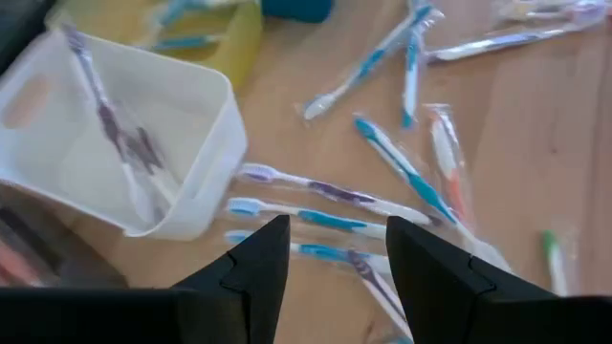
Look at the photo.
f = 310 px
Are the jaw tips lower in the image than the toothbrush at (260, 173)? Yes
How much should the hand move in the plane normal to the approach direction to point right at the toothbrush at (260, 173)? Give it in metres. Left: 0.06 m, down: 0.04 m
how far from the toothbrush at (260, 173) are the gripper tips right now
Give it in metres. 0.19 m
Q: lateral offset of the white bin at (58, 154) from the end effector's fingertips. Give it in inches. Left: 10 in
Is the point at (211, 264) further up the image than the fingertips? No
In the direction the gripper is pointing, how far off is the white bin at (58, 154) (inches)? 8 in
